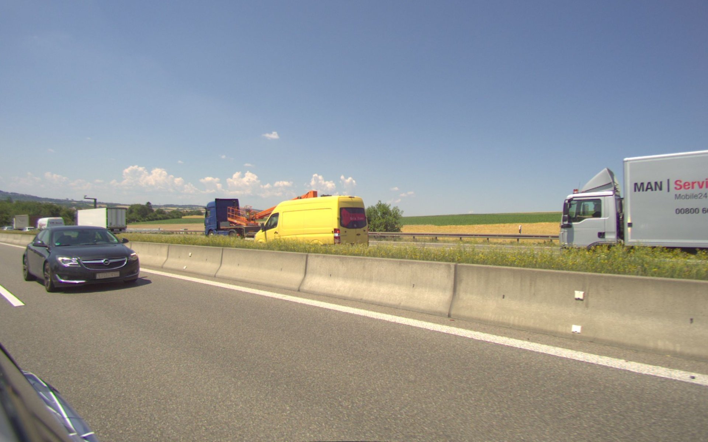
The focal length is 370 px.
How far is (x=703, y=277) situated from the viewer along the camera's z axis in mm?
4121

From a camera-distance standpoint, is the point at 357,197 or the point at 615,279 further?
the point at 357,197

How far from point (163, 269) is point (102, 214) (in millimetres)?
50426

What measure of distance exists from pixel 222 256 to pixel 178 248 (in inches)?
108

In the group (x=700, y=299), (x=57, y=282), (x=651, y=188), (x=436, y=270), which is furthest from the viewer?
(x=651, y=188)

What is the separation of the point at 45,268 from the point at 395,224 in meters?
11.1

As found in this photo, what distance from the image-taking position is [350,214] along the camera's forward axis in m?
13.3

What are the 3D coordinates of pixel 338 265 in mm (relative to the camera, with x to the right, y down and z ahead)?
(-198, 896, 7443)

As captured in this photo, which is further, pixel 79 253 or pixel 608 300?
pixel 79 253

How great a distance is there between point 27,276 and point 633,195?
17.6 meters

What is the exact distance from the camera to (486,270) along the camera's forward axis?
548 cm

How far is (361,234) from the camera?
12862 millimetres

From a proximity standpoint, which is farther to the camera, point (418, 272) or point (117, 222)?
point (117, 222)

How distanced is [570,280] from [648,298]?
79 centimetres

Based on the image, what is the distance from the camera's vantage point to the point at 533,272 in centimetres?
508

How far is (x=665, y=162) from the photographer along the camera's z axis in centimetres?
1011

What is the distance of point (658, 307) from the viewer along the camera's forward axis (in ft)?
13.6

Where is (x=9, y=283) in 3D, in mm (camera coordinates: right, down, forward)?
(-9111, 1654, 9880)

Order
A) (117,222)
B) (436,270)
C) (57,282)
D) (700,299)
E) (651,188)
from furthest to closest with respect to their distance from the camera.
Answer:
(117,222) → (651,188) → (57,282) → (436,270) → (700,299)

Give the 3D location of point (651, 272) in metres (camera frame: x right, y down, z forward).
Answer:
(4.15, 0.71, 5.04)

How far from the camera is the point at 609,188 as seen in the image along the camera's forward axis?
37.6ft

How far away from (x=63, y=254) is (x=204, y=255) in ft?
12.9

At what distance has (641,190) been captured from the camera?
10.8 metres
